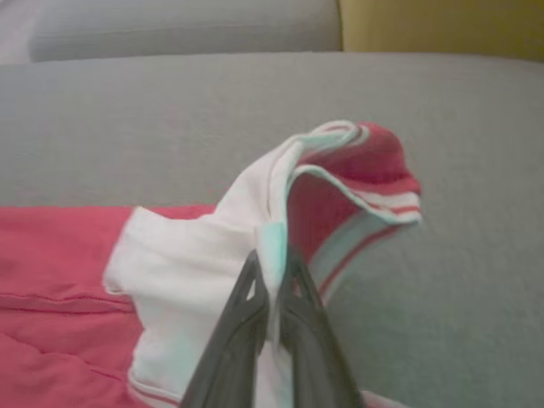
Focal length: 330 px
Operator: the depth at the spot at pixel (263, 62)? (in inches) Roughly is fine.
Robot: 16 inches
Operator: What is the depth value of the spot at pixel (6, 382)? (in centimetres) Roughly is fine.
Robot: 17 centimetres
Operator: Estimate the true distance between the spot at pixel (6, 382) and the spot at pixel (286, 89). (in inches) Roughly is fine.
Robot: 13 inches
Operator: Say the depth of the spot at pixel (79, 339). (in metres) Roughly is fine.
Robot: 0.19 metres
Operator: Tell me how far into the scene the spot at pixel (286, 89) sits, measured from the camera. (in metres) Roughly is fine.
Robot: 0.36 metres
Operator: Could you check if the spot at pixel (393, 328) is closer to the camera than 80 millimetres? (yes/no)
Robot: No
